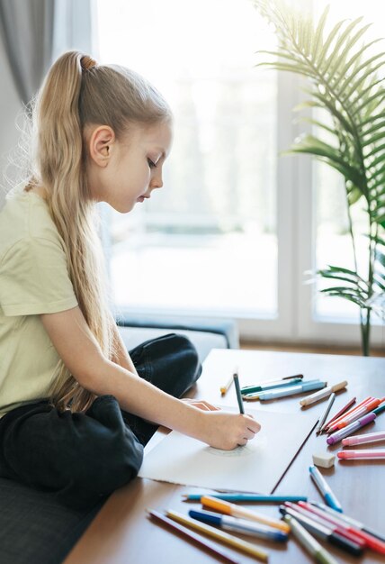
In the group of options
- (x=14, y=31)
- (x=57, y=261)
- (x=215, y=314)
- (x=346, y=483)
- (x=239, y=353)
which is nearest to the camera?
(x=346, y=483)

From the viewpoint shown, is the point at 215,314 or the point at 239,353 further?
the point at 215,314

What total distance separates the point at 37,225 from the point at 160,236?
233cm

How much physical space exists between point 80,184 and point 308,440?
0.64 metres

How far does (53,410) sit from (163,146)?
567 millimetres

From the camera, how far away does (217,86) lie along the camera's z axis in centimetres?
326

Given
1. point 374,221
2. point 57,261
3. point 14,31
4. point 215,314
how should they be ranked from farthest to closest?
point 215,314, point 14,31, point 374,221, point 57,261

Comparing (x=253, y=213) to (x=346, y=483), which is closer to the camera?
(x=346, y=483)

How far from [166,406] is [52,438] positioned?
0.71 ft

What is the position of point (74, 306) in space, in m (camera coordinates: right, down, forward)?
(-0.21, 0.04, 1.32)

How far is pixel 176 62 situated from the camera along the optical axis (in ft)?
10.5

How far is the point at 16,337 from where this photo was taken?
1.38m

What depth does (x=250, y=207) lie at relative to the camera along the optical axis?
339 cm

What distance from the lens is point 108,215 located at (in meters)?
3.25

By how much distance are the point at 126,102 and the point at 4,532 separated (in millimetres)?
790

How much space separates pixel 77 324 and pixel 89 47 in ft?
6.04

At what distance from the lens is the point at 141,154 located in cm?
143

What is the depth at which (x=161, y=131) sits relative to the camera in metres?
1.45

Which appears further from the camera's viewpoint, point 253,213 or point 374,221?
point 253,213

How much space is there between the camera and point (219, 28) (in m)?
3.12

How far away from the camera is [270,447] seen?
3.84 feet

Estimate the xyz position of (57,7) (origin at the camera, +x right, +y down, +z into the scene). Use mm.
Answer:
(-505, -1021, 2744)

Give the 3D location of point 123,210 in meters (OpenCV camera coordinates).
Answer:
(-0.14, -0.15, 1.51)
